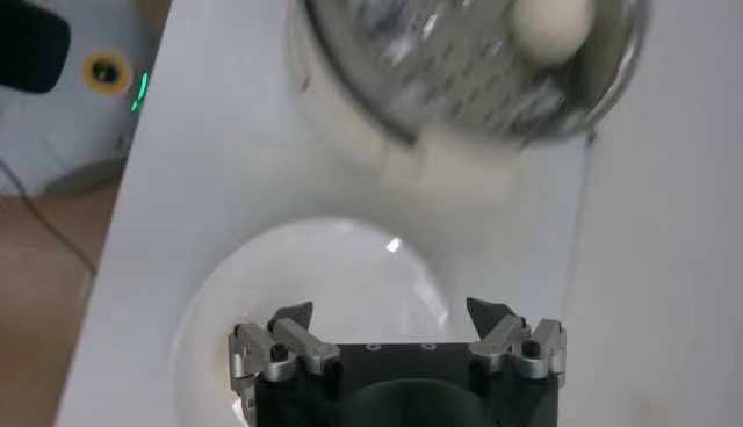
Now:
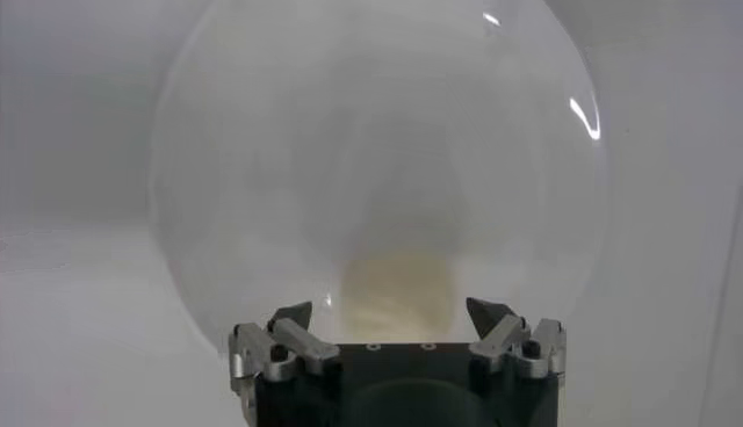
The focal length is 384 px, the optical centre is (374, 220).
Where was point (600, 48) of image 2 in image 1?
[456, 269]
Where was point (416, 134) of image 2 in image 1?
[333, 321]
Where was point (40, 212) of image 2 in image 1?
[101, 363]
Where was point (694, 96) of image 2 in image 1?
[519, 297]
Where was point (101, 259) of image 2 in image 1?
[130, 392]
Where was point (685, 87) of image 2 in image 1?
[512, 292]
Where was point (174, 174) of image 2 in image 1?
[186, 347]
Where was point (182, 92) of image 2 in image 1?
[199, 302]
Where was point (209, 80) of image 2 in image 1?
[215, 295]
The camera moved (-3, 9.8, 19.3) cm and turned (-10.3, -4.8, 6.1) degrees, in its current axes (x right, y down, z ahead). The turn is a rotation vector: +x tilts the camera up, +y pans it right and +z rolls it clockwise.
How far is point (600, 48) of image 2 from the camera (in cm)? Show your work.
Match in image 1: (456, 269)
Lens distortion: small
With the camera's turn undone = (456, 269) rotated by (10.3, 4.8, -6.1) degrees = (491, 189)
Shift in y = 189 - 48 = 141 px
Pixels from centre = 189 - 220 = -31 px
Depth = (focal length × move down - pixels from centre × move ahead) / shift = (384 × 9.8 - (-31) × 19.3) / 141 = (3763.2 - (-598.3)) / 141 = 4361.5 / 141 = 30.9 cm
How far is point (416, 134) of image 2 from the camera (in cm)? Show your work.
Match in image 1: (333, 321)
Lens distortion: small
With the camera's turn undone = (333, 321) rotated by (10.3, 4.8, -6.1) degrees = (373, 252)
Shift in y = 252 - 134 = 118 px
Pixels from centre = 252 - 220 = 32 px
Depth = (focal length × move down - pixels from centre × move ahead) / shift = (384 × 9.8 - 32 × 19.3) / 118 = (3763.2 - 617.6) / 118 = 3145.6 / 118 = 26.7 cm
